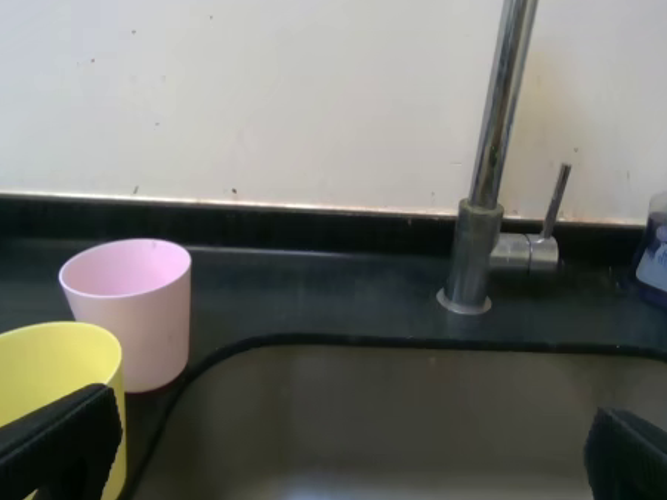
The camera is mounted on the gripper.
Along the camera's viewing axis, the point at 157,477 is 12 inches out.
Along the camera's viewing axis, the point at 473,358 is 16 inches out.
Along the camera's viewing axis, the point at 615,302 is 18 inches out.
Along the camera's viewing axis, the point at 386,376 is 16 inches out.
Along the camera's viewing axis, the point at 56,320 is 16 inches out.
